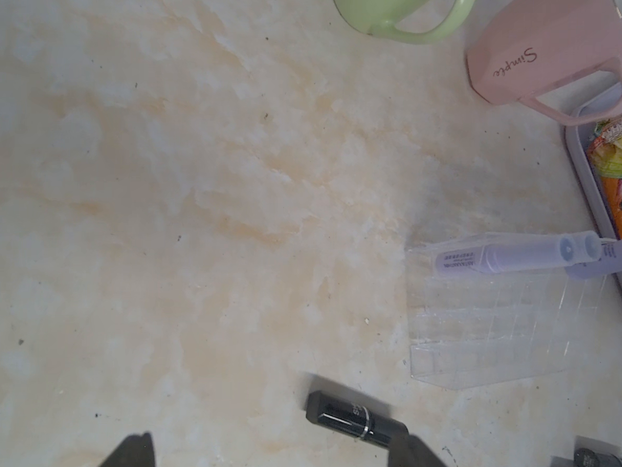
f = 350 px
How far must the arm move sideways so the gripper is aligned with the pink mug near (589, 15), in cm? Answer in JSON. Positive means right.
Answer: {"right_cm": 21.8}
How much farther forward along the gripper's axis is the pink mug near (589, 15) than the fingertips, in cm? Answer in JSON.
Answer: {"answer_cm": 21.1}
